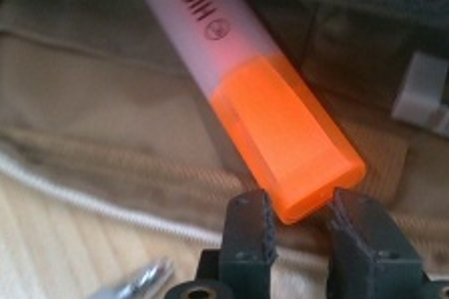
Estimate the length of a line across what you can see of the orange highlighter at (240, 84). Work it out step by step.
Actual span ≈ 2.1 cm
Opposite edges: (210, 104), (286, 56)
Span in the image = √((286 - 210)² + (104 - 56)²) = 90 px
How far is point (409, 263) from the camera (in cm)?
6.8
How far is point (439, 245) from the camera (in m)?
0.113
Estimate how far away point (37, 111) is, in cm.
13.7
